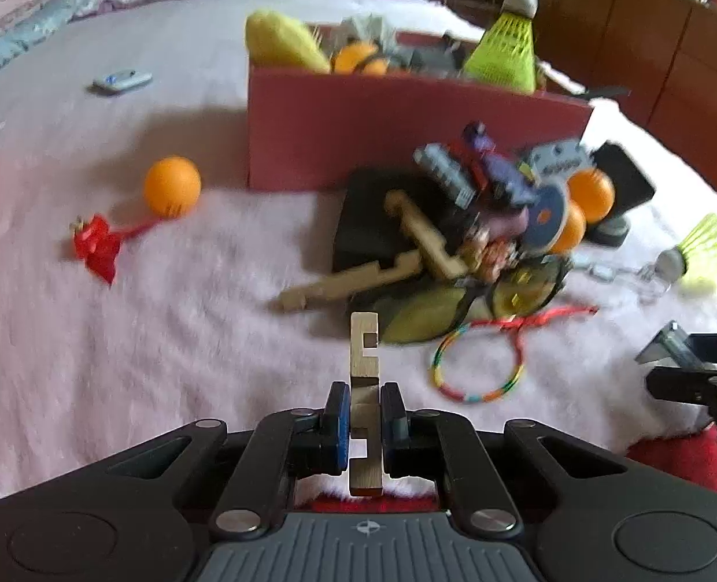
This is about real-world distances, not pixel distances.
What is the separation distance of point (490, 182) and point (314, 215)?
11.8cm

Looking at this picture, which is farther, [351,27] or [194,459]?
[351,27]

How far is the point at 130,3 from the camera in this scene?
3.433ft

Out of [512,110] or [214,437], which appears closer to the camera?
[214,437]

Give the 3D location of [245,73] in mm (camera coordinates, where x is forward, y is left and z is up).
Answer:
(494, 147, 279)

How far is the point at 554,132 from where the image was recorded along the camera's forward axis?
0.309 m

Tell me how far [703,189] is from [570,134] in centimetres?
33.8

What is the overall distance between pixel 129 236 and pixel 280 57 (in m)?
0.150

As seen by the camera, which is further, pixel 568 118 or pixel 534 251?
pixel 568 118

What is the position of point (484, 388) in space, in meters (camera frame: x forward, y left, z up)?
(0.207, -0.063, -0.049)

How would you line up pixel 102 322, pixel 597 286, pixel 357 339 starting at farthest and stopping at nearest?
1. pixel 597 286
2. pixel 102 322
3. pixel 357 339

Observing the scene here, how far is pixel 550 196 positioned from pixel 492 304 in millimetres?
96

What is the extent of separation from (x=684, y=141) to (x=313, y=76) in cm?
140.5

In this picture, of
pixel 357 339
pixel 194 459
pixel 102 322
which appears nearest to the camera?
pixel 194 459

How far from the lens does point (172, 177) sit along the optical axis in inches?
10.03

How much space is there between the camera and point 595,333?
24.1cm

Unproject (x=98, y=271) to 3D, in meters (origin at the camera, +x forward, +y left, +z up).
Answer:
(0.228, 0.157, 0.011)

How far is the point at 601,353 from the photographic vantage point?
22.9cm

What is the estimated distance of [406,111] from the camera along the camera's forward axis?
276 mm

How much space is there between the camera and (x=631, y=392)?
210mm

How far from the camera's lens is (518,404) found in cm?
20.1

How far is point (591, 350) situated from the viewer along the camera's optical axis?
0.230 meters

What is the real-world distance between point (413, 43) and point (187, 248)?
31.1cm
